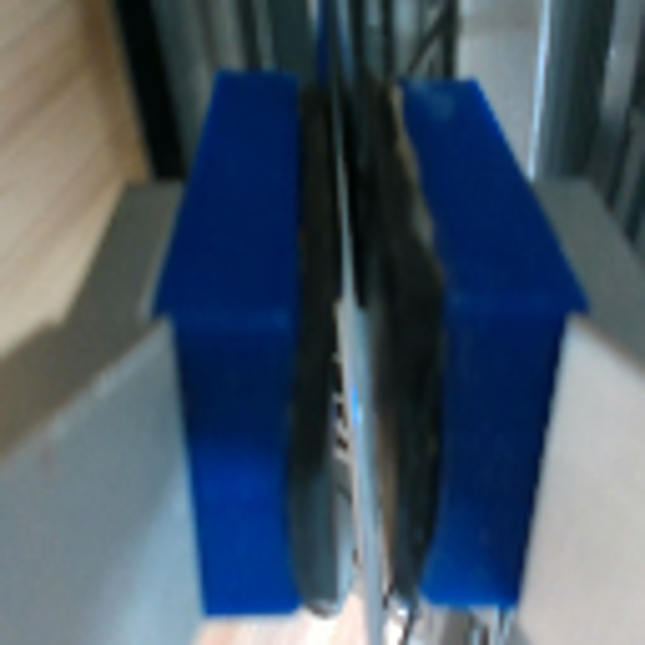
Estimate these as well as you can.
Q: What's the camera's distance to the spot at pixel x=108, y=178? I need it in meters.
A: 0.167 meters
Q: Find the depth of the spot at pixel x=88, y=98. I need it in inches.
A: 6.2 inches
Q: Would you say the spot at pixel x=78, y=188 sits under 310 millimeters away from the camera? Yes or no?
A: yes
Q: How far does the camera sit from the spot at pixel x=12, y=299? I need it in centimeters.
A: 14.9 centimeters
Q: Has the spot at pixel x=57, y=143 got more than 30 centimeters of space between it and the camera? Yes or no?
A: no
